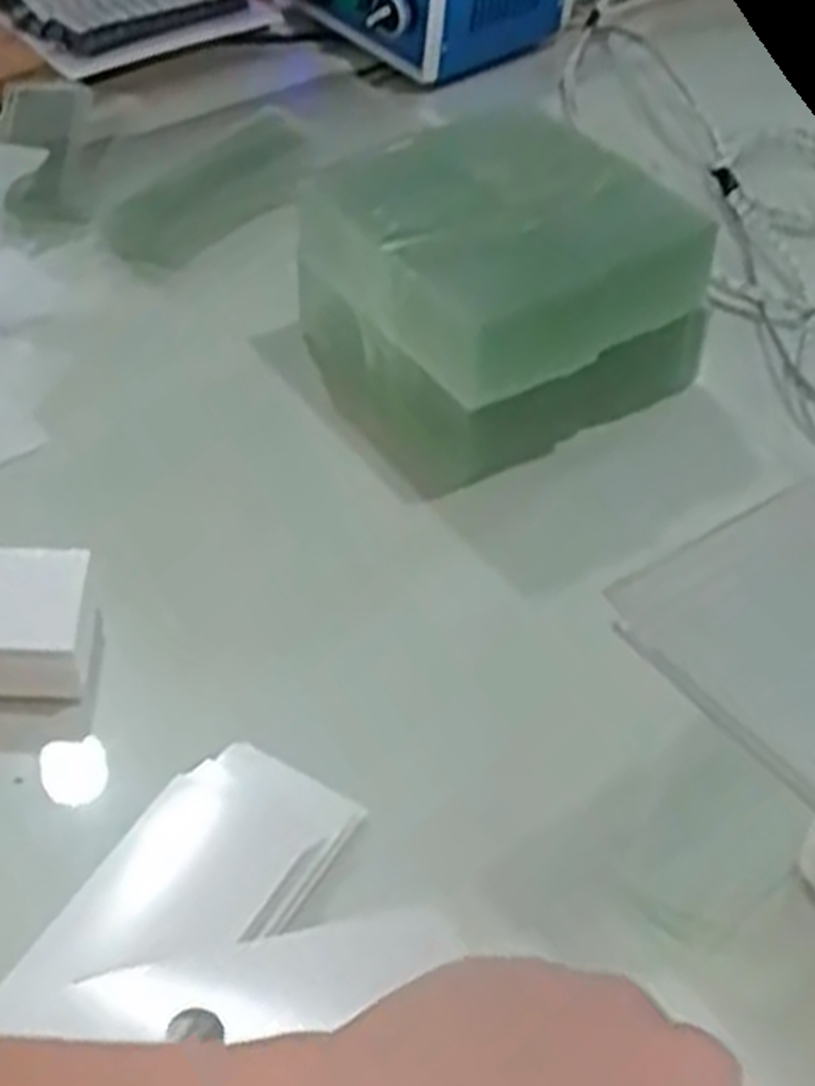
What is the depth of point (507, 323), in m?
0.580
